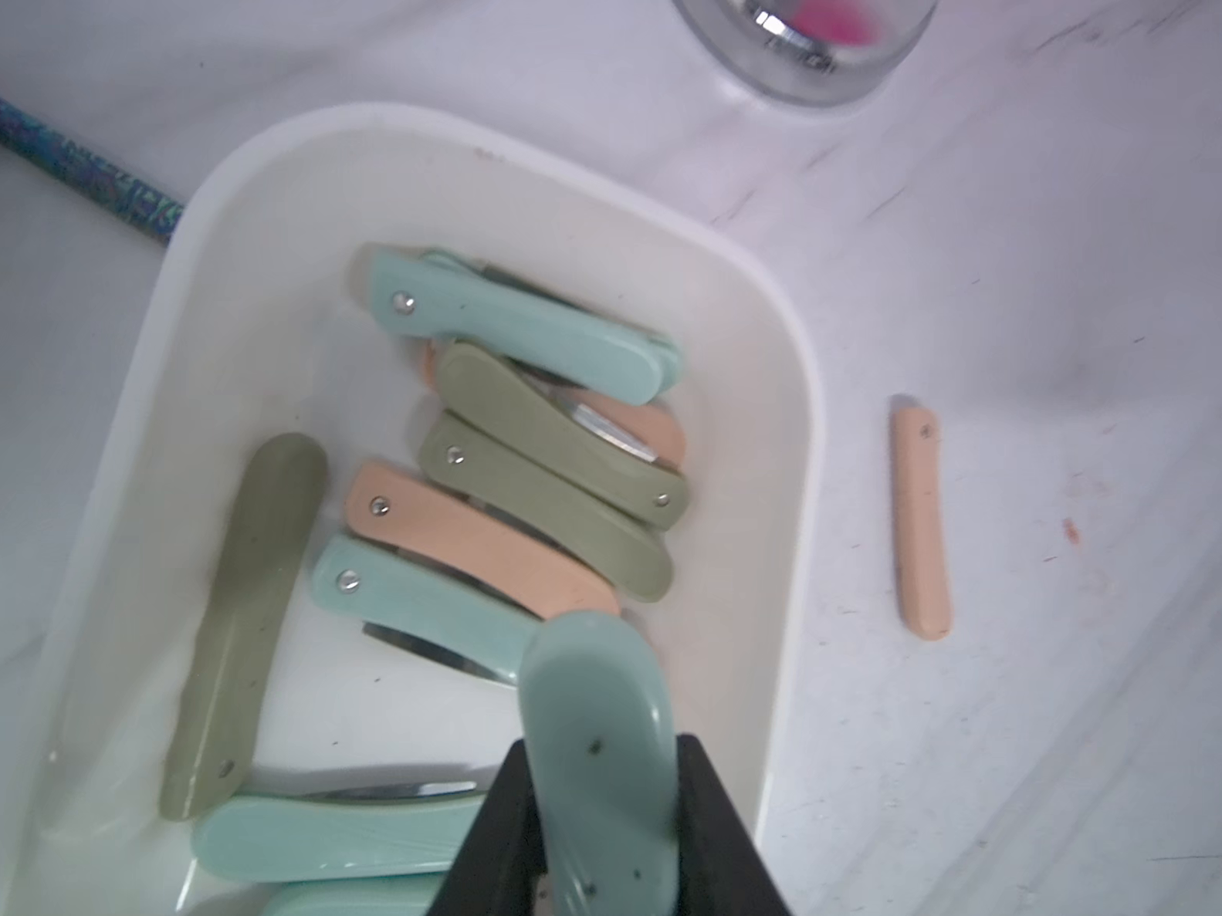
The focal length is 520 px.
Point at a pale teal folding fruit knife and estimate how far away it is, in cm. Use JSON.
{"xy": [589, 698], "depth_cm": 7.1}
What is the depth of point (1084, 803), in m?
0.271
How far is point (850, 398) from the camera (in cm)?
23.3
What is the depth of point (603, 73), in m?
0.203
